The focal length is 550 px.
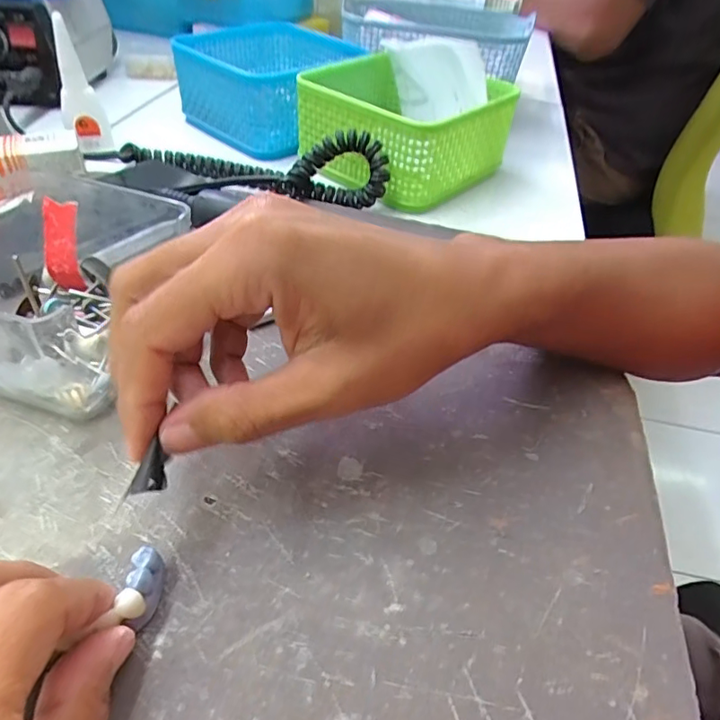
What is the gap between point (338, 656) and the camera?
0.172m

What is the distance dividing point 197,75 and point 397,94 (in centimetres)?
16.5

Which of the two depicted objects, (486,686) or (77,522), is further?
(77,522)

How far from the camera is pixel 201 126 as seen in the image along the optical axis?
467 mm

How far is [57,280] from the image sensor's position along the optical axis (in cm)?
27.3

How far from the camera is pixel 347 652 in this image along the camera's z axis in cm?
17.3

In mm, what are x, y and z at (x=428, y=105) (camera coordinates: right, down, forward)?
(59, -218, 466)

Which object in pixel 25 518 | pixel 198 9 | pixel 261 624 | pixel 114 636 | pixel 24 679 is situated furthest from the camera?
pixel 198 9

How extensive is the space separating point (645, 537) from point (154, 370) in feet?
0.618

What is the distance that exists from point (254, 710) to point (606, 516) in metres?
0.145

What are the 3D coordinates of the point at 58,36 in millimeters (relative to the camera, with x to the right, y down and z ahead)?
(-207, -223, 375)

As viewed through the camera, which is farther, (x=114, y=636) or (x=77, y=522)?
(x=77, y=522)

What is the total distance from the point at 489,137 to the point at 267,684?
0.386 m

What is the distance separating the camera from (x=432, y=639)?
17.8 centimetres

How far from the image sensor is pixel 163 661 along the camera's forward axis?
0.168m

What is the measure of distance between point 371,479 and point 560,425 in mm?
94

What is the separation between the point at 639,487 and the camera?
226 mm

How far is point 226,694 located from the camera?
0.162 meters

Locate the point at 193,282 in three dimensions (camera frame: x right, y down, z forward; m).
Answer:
(-0.049, -0.023, 0.159)

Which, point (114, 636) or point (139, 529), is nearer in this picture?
point (114, 636)

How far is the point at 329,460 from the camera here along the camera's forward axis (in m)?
0.227

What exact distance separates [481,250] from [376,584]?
0.411 feet

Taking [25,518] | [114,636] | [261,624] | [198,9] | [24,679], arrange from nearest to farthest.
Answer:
[24,679]
[114,636]
[261,624]
[25,518]
[198,9]
